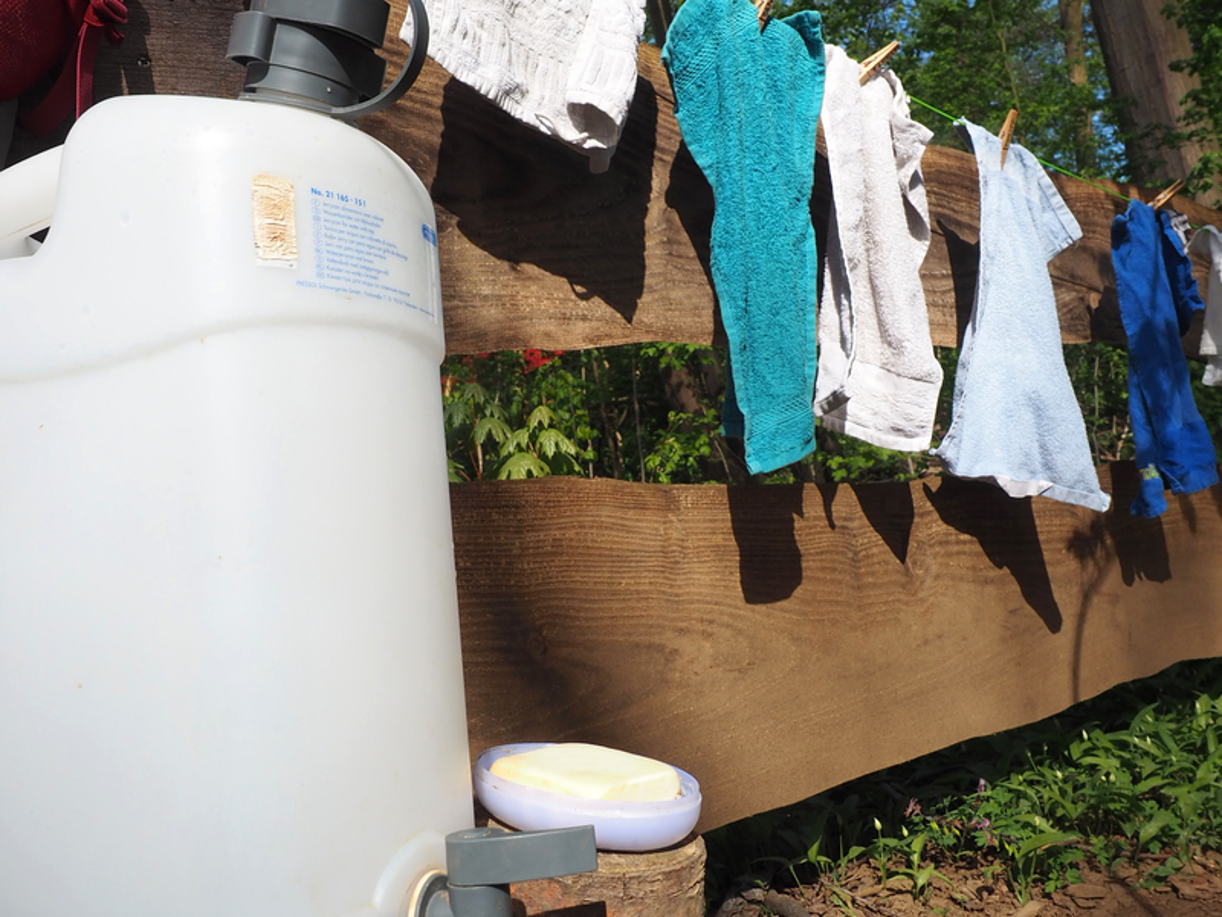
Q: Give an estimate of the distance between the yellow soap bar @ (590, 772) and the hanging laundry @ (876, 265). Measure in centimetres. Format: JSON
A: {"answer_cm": 48.1}
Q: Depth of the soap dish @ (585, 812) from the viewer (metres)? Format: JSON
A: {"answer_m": 0.669}
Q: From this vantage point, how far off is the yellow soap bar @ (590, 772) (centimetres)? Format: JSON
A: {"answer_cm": 68.9}
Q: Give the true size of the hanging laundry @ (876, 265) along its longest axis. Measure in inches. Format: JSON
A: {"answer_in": 11.1}
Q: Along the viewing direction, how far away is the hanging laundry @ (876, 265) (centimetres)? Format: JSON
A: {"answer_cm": 100.2}
